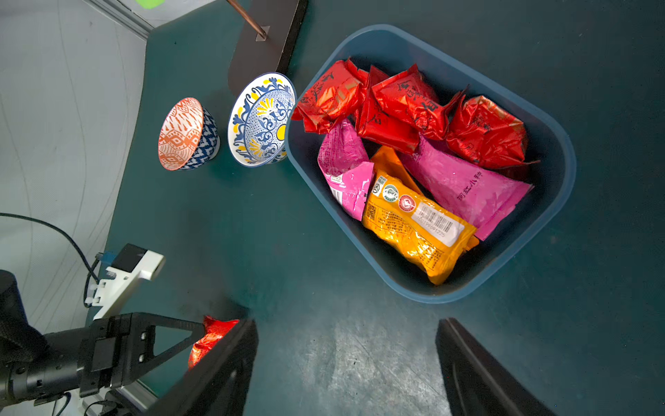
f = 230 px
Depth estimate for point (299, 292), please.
Somewhere near 30.3 centimeters.
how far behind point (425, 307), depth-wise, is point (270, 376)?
Roughly 6.0 centimeters farther from the camera.
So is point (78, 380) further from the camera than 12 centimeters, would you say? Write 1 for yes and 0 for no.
1
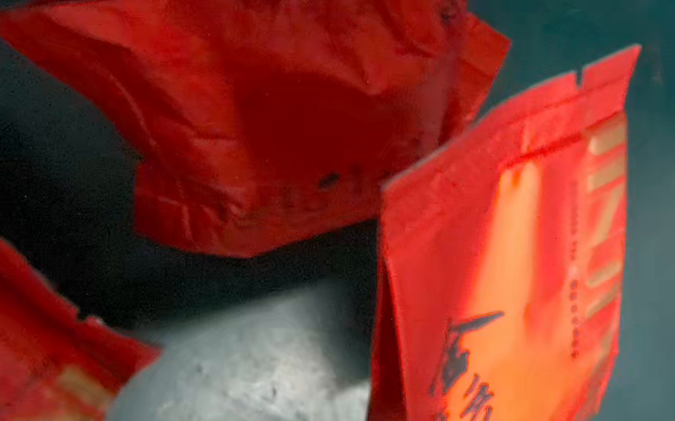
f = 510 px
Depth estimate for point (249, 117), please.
Somewhere near 9.3 centimeters.
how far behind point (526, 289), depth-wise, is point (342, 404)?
Roughly 4.4 centimeters farther from the camera.
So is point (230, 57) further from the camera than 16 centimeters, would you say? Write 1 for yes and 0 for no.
0
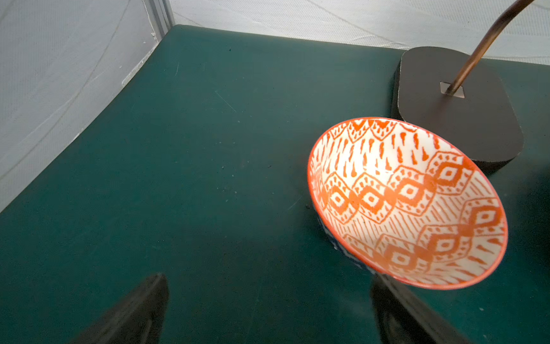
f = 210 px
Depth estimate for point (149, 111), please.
Somewhere near 26.1 centimeters.
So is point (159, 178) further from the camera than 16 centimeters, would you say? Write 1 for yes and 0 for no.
1
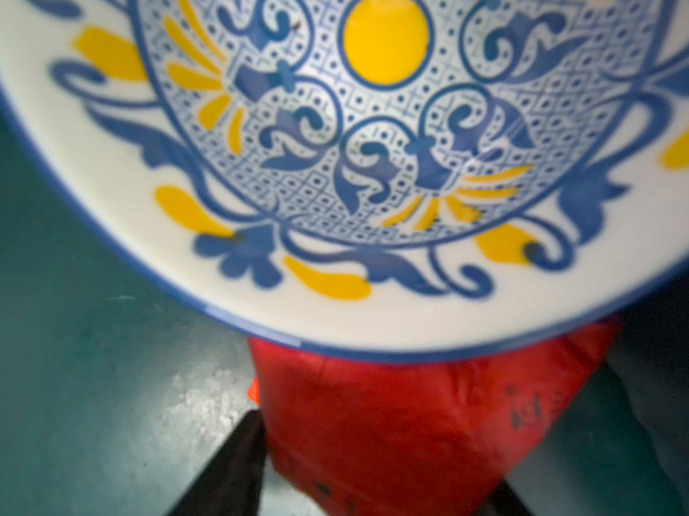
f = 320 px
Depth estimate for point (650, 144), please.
Somewhere near 5.8 centimeters.
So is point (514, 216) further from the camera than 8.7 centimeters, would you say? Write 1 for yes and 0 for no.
0
